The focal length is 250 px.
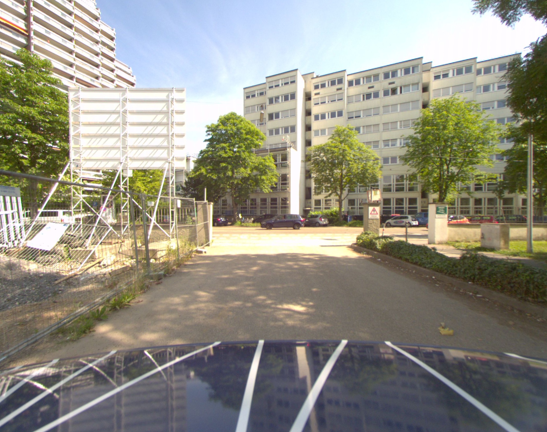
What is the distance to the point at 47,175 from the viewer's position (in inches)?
561

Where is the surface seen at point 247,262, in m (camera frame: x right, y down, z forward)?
(-0.91, 1.53, 8.16)

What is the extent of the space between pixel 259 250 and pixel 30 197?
27.3ft

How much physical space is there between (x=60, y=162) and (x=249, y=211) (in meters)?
28.9

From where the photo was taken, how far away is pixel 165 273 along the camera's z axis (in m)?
6.39

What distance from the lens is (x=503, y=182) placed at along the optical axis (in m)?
35.6

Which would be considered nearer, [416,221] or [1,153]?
[1,153]

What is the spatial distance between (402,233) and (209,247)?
54.6ft

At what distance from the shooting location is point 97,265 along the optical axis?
722 cm

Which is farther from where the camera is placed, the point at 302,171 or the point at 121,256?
the point at 302,171

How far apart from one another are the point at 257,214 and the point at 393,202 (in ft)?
72.6

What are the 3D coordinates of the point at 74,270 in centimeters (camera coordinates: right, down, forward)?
(-593, 163, 700)

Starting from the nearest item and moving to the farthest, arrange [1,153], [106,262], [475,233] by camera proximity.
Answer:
[106,262], [475,233], [1,153]

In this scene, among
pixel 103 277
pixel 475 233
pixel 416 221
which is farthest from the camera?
pixel 416 221

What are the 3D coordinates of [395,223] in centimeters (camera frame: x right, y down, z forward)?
(1520, 95, 3170)

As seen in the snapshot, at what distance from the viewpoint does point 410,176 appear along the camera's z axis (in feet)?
119

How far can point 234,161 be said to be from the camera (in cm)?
2799

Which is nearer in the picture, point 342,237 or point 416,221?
point 342,237

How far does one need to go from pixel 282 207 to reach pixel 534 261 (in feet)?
130

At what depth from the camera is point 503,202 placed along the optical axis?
3984 cm

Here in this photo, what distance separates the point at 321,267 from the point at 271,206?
107 ft

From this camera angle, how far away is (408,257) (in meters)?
6.93

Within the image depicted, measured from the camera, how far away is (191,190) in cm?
3508
